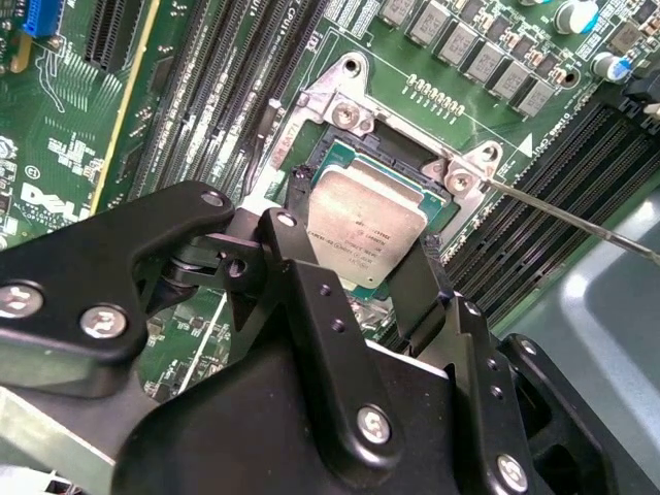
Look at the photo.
1. What's the camera's distance to the surface at <377, 436> (centimeters)? Number only.
6.2
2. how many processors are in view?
there's one processor in view.
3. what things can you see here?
a black gripper, a cpu, a socket, memory slots and a green circuit board
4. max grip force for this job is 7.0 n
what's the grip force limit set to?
the grip force limit is 7.0 n.
5. Find the depth of the cpu near <366, 231>. (Unit: centimeters) Number only.
14.6
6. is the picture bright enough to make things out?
yes, it's brightly lit
7. What distance separates the surface at <416, 34> from the camera (centimeters)? Number only.
11.6
